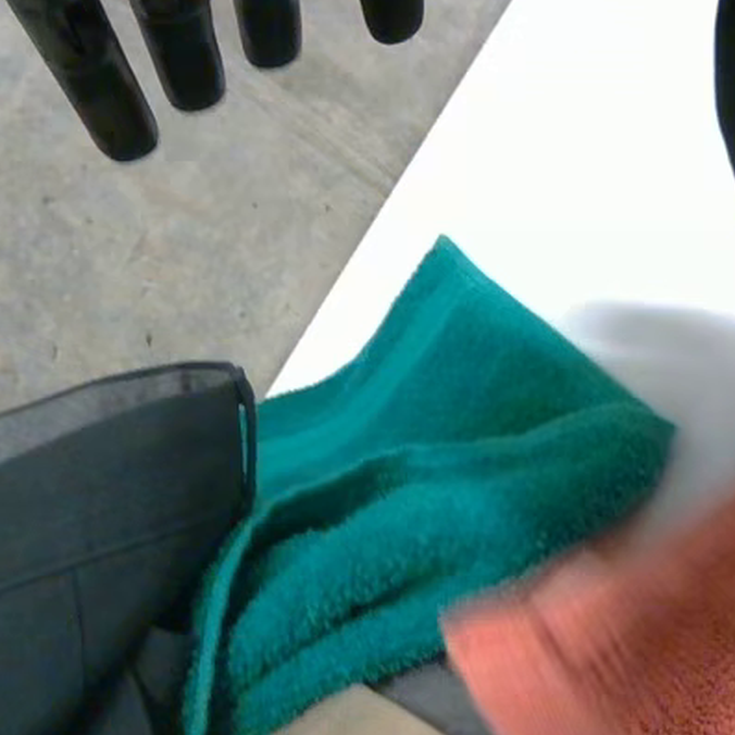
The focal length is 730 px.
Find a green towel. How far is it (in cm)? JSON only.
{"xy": [426, 497], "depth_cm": 19.8}
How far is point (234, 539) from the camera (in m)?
0.21
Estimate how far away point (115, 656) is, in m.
0.18
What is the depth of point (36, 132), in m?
0.51
